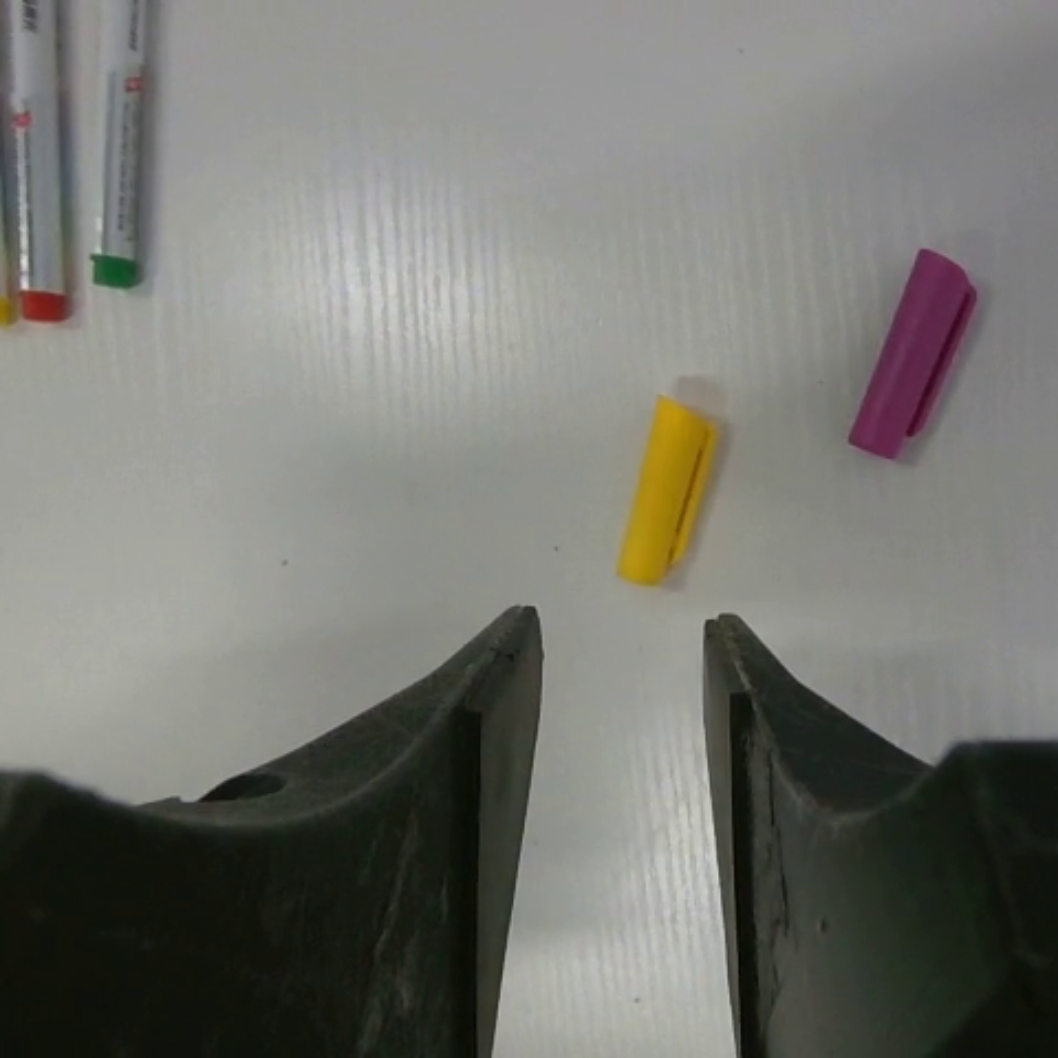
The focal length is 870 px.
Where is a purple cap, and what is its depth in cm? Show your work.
Location: (911, 353)
Edges: (877, 456), (953, 260)
Size in pixels = √((953 − 877)² + (456 − 260)²) = 210 px
True size ≈ 4.2 cm
Distance from the camera = focal length × true size ÷ size in pixels = 870 × 4.2 ÷ 210 = 17.4 cm
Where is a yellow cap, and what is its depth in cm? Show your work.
Location: (666, 488)
Edges: (648, 584), (692, 407)
Size in pixels = √((692 − 648)² + (584 − 407)²) = 182 px
True size ≈ 4.1 cm
Distance from the camera = focal length × true size ÷ size in pixels = 870 × 4.1 ÷ 182 = 19.6 cm
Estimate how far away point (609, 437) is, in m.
0.203
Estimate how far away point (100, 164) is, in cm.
23.5
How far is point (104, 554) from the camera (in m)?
0.245
